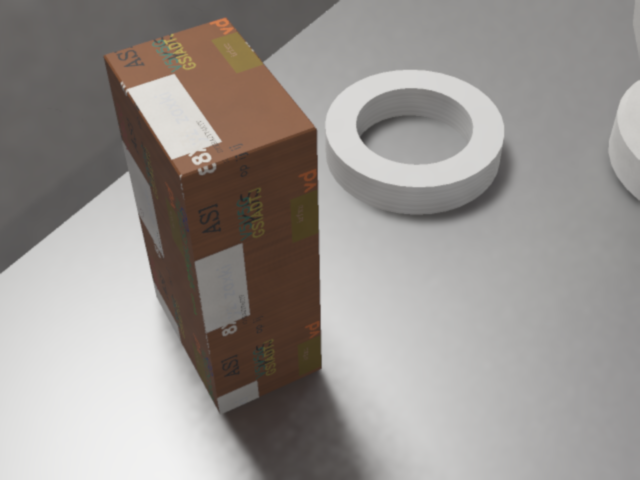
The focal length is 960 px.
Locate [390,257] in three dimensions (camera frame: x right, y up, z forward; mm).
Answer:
(42, -11, 575)

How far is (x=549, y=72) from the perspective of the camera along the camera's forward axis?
69.4 centimetres

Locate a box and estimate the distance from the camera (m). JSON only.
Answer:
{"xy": [224, 206], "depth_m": 0.398}

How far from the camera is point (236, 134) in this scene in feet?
1.285

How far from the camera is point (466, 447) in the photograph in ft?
1.600

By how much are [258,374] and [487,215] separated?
0.191 m

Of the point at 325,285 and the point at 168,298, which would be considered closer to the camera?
the point at 168,298

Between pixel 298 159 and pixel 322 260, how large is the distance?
180 mm

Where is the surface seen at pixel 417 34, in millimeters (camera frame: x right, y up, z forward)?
(74, 156, 728)

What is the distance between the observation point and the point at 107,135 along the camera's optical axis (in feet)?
2.912

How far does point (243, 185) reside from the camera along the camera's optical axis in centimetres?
39.6

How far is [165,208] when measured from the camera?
428 mm

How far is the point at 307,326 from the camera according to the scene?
0.487 meters

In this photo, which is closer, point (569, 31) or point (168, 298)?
point (168, 298)

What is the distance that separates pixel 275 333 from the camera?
1.565 feet

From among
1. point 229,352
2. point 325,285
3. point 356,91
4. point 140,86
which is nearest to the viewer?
point 140,86

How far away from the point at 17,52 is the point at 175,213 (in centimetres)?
40.7

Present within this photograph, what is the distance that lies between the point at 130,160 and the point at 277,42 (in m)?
0.621
